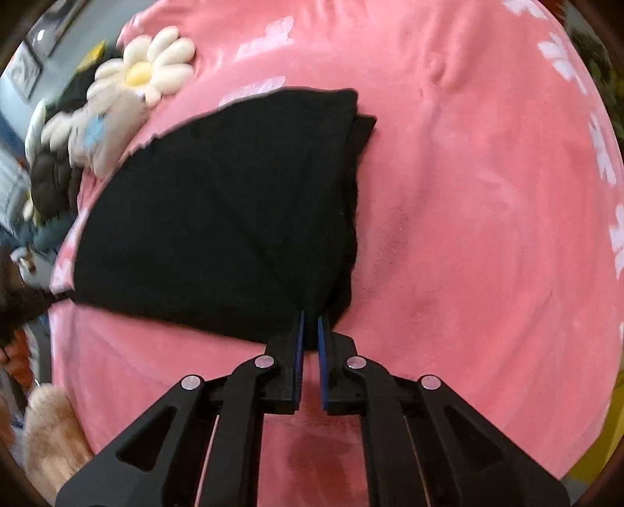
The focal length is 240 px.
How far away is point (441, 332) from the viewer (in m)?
0.113

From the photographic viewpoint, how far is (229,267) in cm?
15.1

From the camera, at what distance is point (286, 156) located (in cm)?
17.7

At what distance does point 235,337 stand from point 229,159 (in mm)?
149

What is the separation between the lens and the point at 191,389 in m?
0.061

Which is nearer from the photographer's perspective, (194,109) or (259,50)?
(194,109)

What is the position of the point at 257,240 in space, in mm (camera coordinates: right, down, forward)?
(-35, -8, 154)

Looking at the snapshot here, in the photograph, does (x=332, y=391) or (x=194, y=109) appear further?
(x=194, y=109)

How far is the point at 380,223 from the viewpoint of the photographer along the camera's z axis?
0.141 metres

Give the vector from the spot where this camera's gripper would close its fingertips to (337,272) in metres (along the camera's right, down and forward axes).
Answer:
(0.013, -0.026, 0.004)

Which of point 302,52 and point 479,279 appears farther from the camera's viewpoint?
point 302,52

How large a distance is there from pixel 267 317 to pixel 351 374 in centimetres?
6.9

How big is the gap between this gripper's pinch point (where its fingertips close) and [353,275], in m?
0.033

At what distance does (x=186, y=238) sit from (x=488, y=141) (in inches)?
12.16

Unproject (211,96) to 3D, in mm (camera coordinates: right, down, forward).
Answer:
(-177, -275, 328)

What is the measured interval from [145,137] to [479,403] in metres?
0.636

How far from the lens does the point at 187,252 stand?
0.544ft

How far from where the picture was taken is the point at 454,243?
0.441ft

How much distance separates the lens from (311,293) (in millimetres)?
129

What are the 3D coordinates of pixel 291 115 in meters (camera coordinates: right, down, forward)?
(-0.020, -0.129, 0.198)

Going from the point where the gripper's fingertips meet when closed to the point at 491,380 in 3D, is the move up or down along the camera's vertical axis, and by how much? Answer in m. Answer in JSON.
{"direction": "down", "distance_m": 0.037}

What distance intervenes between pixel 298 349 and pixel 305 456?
0.077 m

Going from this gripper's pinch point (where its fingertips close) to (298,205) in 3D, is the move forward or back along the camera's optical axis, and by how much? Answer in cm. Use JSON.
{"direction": "forward", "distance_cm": 2.6}

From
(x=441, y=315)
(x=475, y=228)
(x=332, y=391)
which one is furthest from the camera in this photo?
(x=475, y=228)

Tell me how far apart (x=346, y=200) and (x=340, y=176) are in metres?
0.019

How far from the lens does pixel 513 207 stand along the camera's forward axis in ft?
0.485

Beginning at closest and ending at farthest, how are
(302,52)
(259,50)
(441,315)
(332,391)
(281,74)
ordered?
1. (332,391)
2. (441,315)
3. (281,74)
4. (302,52)
5. (259,50)
